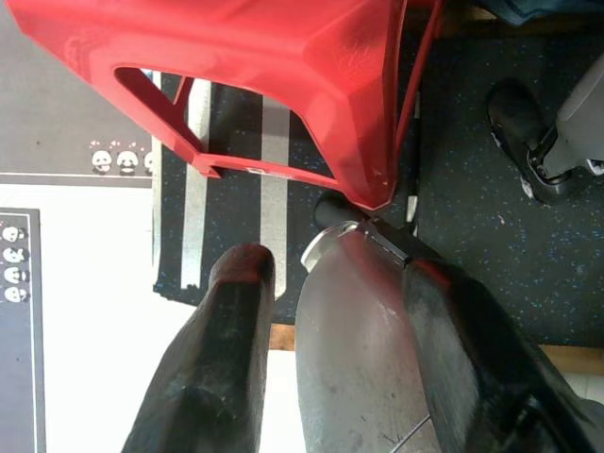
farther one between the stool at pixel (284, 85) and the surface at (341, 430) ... the stool at pixel (284, 85)
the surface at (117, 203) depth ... 0.813 m
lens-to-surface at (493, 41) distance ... 0.597 m
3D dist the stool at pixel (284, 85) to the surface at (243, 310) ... 0.186 m
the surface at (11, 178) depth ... 0.840 m
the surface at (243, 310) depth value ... 0.065 m
